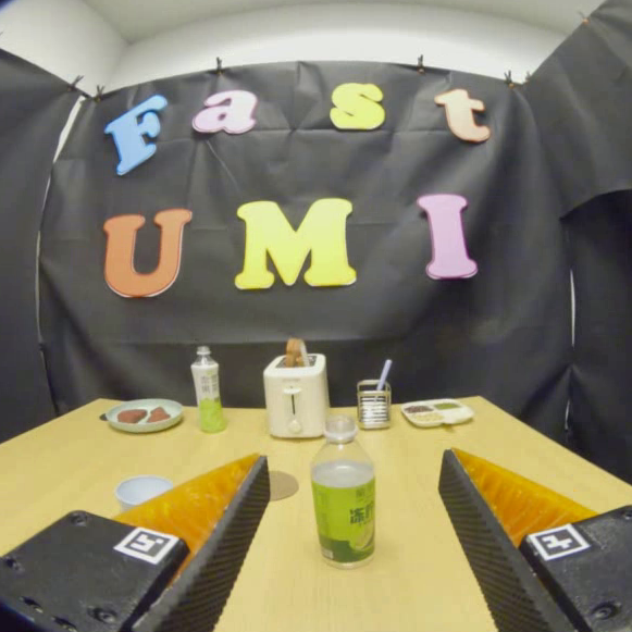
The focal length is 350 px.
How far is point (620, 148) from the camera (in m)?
0.638
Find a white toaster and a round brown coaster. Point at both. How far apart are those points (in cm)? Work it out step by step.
White toaster: at (296, 393), depth ≈ 66.0 cm
Round brown coaster: at (283, 483), depth ≈ 47.8 cm
Offset in the image plane ≈ 12.6 cm
Depth offset = 66.0 - 47.8 = 18.2 cm
Straight-line distance = √(offset in the image plane² + depth offset²) = √(12.6² + 18.2²) = 22.1 cm
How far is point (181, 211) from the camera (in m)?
0.918
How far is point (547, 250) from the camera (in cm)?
100.5
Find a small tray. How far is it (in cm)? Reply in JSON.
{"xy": [437, 411], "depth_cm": 74.9}
